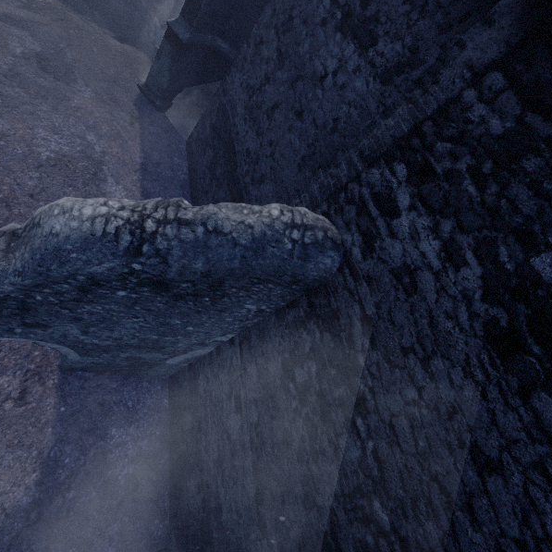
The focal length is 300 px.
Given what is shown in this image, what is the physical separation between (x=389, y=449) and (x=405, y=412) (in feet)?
1.13

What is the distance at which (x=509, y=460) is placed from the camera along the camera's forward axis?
6.16 ft

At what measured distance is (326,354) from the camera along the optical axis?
3093 mm

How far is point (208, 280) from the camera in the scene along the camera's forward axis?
300cm

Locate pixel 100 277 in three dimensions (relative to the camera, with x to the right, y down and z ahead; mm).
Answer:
(-1619, 15, 2719)

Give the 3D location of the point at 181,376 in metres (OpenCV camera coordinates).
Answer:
(-1.77, 1.89, 5.58)

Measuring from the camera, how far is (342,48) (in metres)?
4.64

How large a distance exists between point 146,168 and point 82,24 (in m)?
5.57

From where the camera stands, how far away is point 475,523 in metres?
1.95

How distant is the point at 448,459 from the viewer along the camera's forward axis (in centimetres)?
212

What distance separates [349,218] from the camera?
3.17 m

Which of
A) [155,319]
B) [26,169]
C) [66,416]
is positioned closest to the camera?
[155,319]

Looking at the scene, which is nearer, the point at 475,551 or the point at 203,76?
the point at 475,551

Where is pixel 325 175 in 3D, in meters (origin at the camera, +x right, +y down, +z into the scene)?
(0.60, -1.22, 3.55)

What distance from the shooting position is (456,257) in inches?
90.6

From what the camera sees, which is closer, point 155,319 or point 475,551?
point 475,551

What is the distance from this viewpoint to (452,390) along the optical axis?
218cm

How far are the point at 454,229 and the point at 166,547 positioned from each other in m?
6.19

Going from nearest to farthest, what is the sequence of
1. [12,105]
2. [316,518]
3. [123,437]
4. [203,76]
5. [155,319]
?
[316,518], [155,319], [123,437], [12,105], [203,76]

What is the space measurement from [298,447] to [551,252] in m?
2.80

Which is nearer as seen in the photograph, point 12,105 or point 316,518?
point 316,518

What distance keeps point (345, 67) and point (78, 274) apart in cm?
469

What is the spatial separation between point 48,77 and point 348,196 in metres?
8.85
